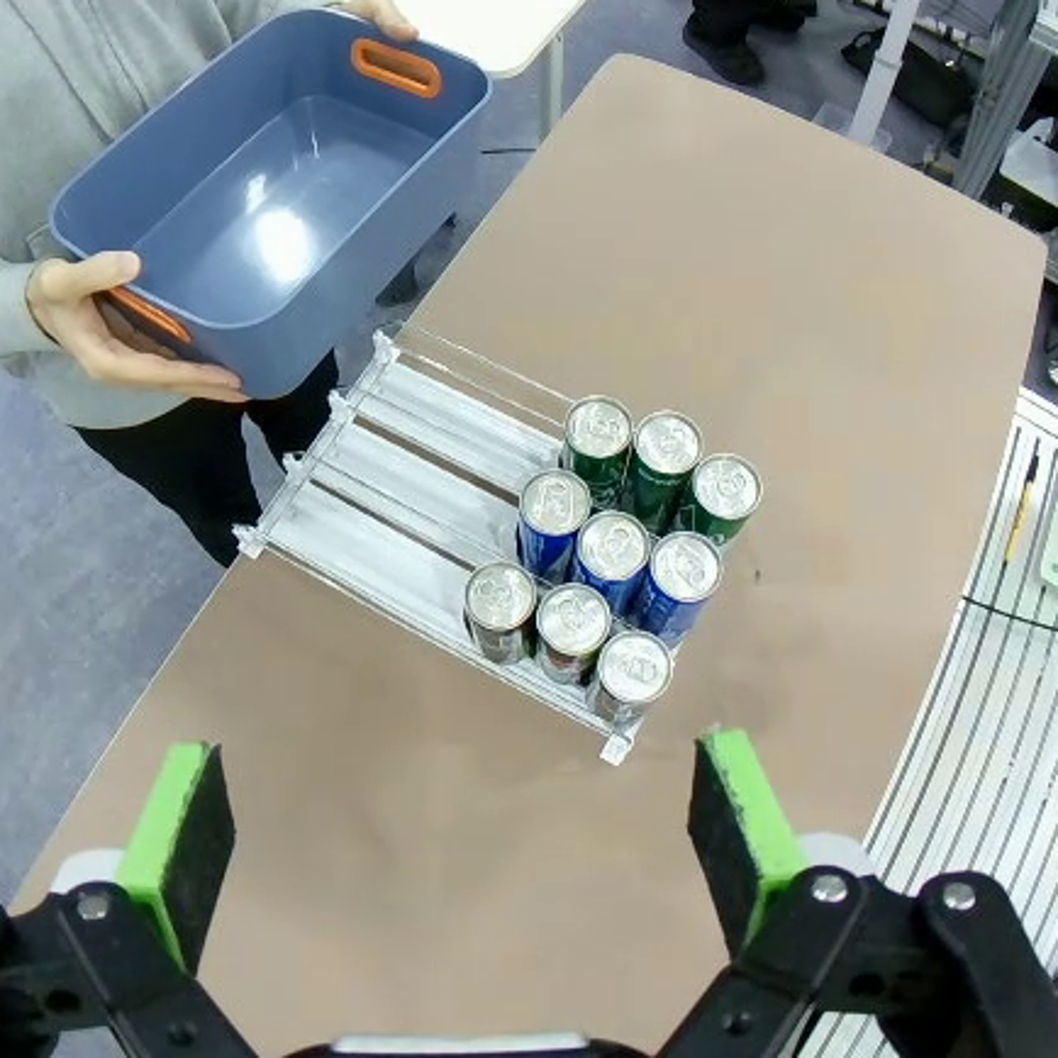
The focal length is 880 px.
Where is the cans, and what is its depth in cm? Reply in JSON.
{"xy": [613, 554], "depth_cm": 60.2}
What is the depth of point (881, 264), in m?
0.86
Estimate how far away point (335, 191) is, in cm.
63.8
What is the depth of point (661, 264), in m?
0.87
